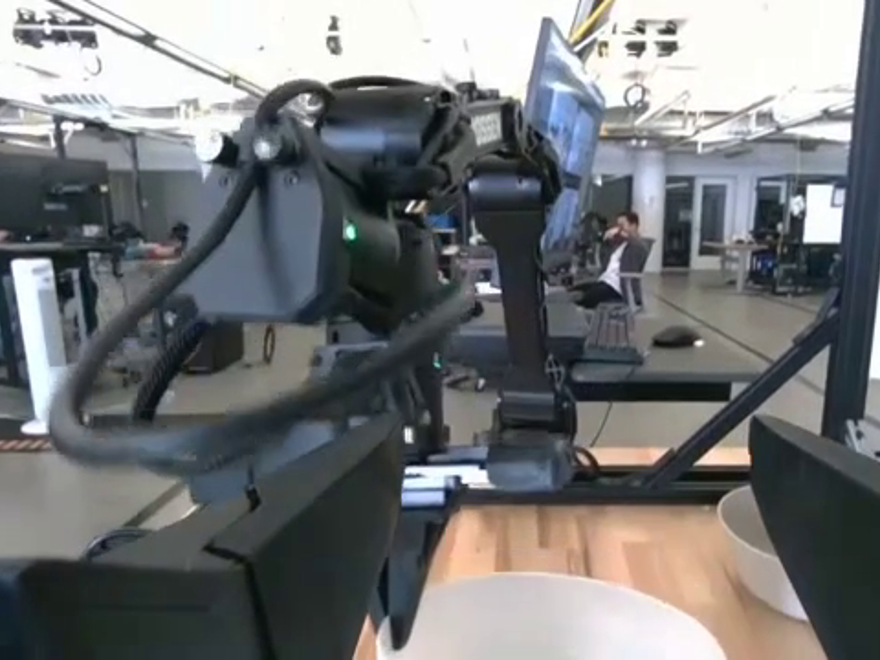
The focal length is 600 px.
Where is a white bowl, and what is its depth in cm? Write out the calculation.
Pixel: (758, 561)
Opposite edges: (728, 493), (779, 611)
Size in the image = √((779 − 728)² + (611 − 493)²) = 129 px
Actual size ≈ 11.2 cm
Distance from the camera = focal length × actual size / size in the image = 600 × 11.2 / 129 = 52.1 cm
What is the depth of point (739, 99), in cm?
467.8
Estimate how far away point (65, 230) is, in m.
3.342
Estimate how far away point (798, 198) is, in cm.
486.9
